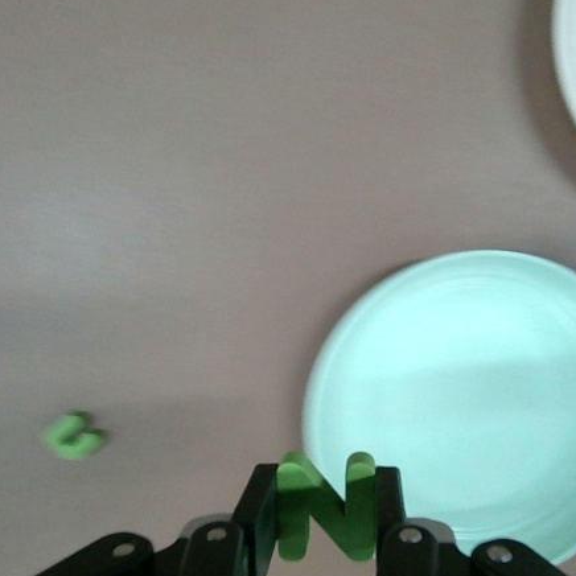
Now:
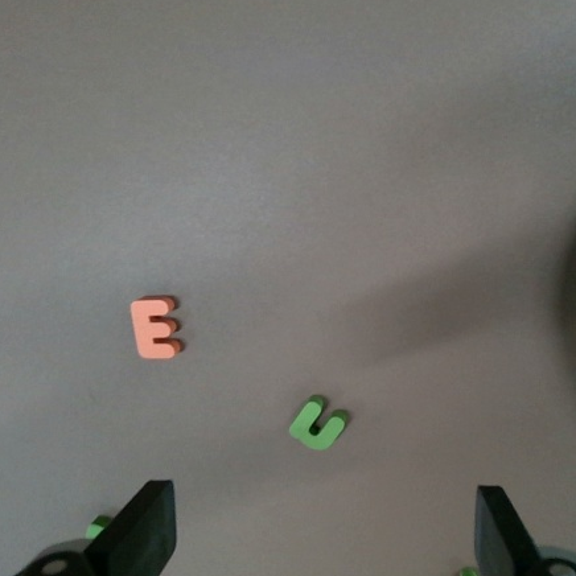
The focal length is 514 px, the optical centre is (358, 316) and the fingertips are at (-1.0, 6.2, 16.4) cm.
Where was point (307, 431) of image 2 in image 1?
[60, 440]
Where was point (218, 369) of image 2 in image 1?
out of view
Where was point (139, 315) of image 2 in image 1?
out of view
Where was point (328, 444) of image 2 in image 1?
[76, 456]
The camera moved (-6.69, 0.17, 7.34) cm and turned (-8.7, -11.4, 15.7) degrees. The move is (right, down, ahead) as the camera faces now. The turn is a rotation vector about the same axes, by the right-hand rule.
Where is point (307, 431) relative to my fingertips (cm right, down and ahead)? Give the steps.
Same point in image 1: (60, 440)
Lens distortion: small
Without the rotation = (60, 440) rotated by (8.7, 11.4, -15.7) degrees = (218, 408)
Shift in x = 218 - 307 = -89 px
Pixels from centre = 218 - 358 = -140 px
Depth = (focal length × move right - pixels from centre × move ahead) / shift = (514 × (-6.69) - (-140) × 7.34) / (-89) = (-3438.66 - (-1027.6)) / (-89) = -2411.06 / (-89) = 27.1 cm
Right of the camera = (x - centre x) × depth / focal length = (307 - 358) × 27.1 / 514 = -2.7 cm
Down from the camera = (y - centre y) × depth / focal length = (431 - 316) × 27.1 / 514 = 6.1 cm
From the fingertips = (right, down, depth) - fingertips = (-2.7, 6.1, 27.1) - (-1.0, 6.2, 16.4) = (-1.7, -0.1, 10.7) cm
Between the fingers? no
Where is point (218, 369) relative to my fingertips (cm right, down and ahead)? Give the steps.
Same point in image 1: out of view, so can't triangulate
Depth ≈ 27.3 cm
Right of the camera = (x - centre x) × depth / focal length = (218 - 358) × 27.3 / 514 = -7.4 cm
Down from the camera = (y - centre y) × depth / focal length = (369 - 316) × 27.3 / 514 = 2.8 cm
From the fingertips = (right, down, depth) - fingertips = (-7.4, 2.8, 27.3) - (-1.0, 6.2, 16.4) = (-6.4, -3.4, 10.9) cm
Between the fingers? no
